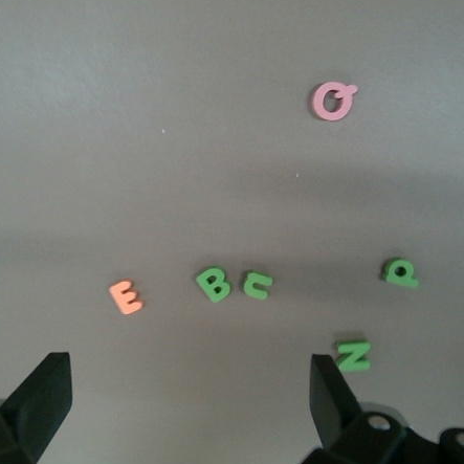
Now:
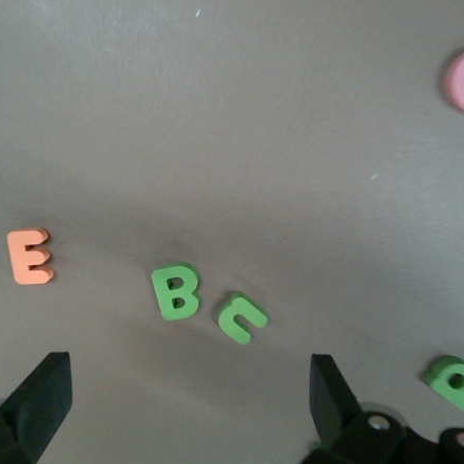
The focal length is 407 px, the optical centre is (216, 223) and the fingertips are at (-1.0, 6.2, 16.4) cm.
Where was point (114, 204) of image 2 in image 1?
[161, 249]
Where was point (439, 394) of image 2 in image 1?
[393, 283]
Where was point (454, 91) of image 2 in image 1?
[318, 111]
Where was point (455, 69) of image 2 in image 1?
[313, 101]
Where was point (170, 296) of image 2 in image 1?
[212, 287]
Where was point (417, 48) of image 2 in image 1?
[289, 96]
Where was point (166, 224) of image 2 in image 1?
[193, 248]
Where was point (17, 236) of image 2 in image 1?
[114, 287]
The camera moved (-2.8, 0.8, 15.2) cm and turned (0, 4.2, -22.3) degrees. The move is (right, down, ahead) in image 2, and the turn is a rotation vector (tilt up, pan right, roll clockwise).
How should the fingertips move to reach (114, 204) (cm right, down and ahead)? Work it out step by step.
Match in image 1: (161, 249)
Lens distortion: small
Without the rotation = (161, 249) rotated by (0, -4.2, 22.3) degrees = (125, 220)
Shift in y = 220 − 204 = 16 px
Pixels from centre = 220 − 223 = -3 px
Depth = (focal length × move down − pixels from centre × move ahead) / shift = (407 × 0.8 − (-3) × 15.2) / 16 = (325.6 − (-45.6)) / 16 = 371.2 / 16 = 23.2 cm
Right of the camera = (x − centre x) × depth / focal length = (114 − 216) × 23.2 / 407 = -5.8 cm
Down from the camera = (y − centre y) × depth / focal length = (204 − 223) × 23.2 / 407 = -1.1 cm
From the fingertips = (right, down, depth) − fingertips = (-5.8, -1.1, 23.2) − (-1.0, 6.2, 16.4) = (-4.8, -7.3, 6.8) cm
Between the fingers? no
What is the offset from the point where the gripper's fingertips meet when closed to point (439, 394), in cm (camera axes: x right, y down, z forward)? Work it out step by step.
Match in image 1: (393, 283)
Lens distortion: small
Without the rotation = (393, 283) rotated by (0, -4.2, 22.3) degrees = (325, 337)
Shift in x = 325 − 439 = -114 px
Pixels from centre = 325 − 216 = 109 px
Depth = (focal length × move right − pixels from centre × move ahead) / shift = (407 × (-2.8) − 109 × 15.2) / (-114) = (-1139.6 − 1656.8) / (-114) = -2796.4 / (-114) = 24.5 cm
Right of the camera ≈ 13.6 cm
Down from the camera ≈ 10.5 cm
From the fingertips = (right, down, depth) − fingertips = (13.6, 10.5, 24.5) − (-1.0, 6.2, 16.4) = (14.6, 4.3, 8.1) cm
Between the fingers? no
